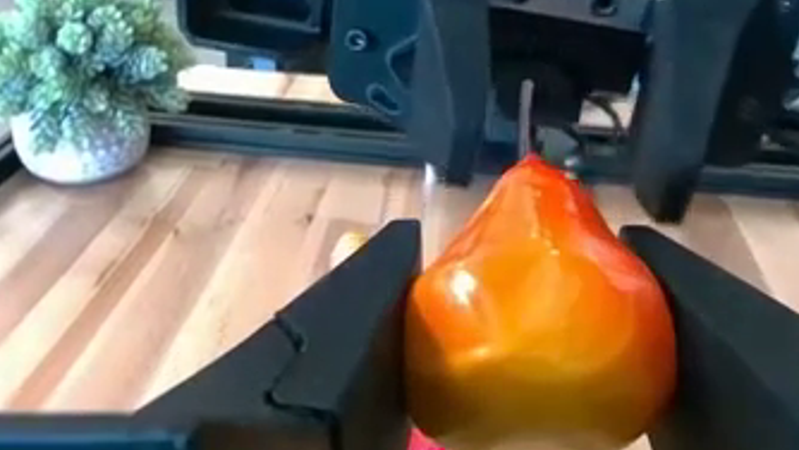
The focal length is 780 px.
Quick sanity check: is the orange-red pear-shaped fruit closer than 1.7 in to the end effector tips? Yes
